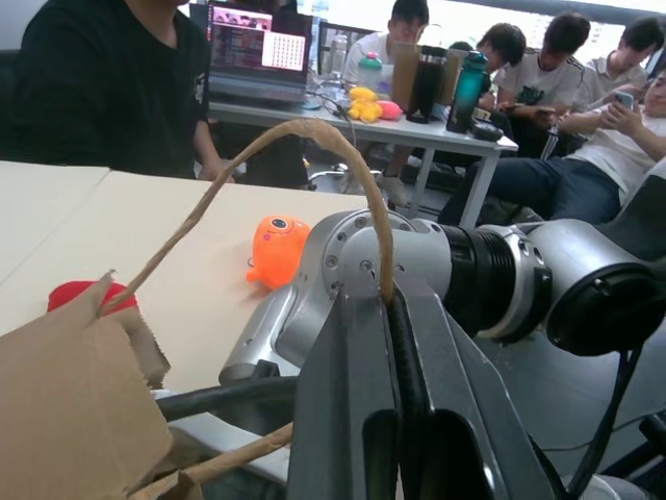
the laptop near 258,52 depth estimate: 119.1 cm
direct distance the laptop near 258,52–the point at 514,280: 117.5 cm
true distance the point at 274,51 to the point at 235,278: 95.7 cm
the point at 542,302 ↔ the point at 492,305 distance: 3.0 cm
